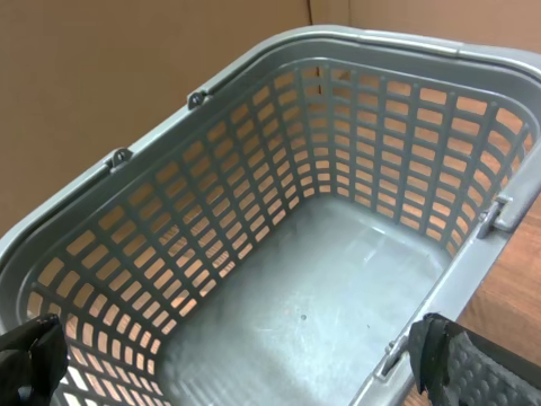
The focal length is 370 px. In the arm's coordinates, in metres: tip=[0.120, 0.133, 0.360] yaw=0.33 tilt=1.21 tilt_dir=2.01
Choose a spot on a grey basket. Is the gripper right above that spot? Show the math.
Grey basket: pixel (238, 258)
Where the gripper would land: below the image
Error right in the image ~ -0.097 m
Error up in the image ~ 0.255 m
Image right, in the arm's axes = (cos(yaw), sin(yaw)) = (cos(0.33), sin(0.33)) = (0.946, 0.324)
Image up, in the arm's axes = (-sin(yaw), cos(yaw)) = (-0.324, 0.946)
Move = error right * image right + error up * image up = -0.097 * (0.946, 0.324) + 0.255 * (-0.324, 0.946) = (-0.174, 0.210) m
Goal = tip + move = (0.120, 0.133) + (-0.174, 0.210) = (-0.054, 0.343) m
Distance to move = sqrt((-0.174)**2 + 0.210**2) = 0.273 m
Lined up (within 0.02 m)? 0.273 >= 0.02, so no
